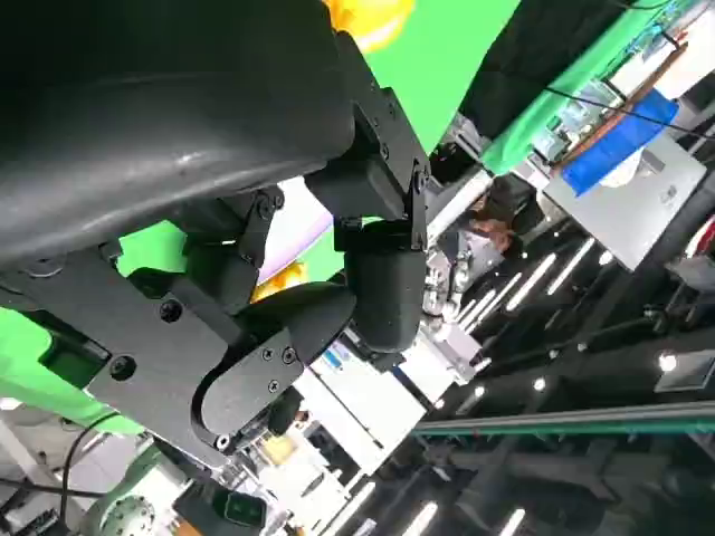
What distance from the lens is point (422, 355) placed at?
11.760ft

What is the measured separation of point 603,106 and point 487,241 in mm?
2246

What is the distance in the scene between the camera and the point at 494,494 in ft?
12.795

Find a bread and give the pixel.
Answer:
(369, 15)

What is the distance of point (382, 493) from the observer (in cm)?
508.5

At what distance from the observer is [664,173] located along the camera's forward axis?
1.433 m

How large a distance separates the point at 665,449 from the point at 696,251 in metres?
1.840

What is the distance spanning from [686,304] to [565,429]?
57.28 inches

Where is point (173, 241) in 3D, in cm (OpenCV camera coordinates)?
(-12.5, -1.9, 29.0)

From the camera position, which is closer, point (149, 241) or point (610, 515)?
point (149, 241)

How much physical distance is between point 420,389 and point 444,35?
3.426 metres

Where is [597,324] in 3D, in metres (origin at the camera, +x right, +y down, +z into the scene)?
(2.243, 0.528, 4.204)

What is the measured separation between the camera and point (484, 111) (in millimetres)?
949

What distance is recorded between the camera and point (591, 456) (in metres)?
3.214

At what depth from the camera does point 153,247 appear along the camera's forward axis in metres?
0.270

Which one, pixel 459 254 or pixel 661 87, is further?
pixel 459 254

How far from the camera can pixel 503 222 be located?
120.84 inches

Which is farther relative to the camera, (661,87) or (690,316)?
(690,316)
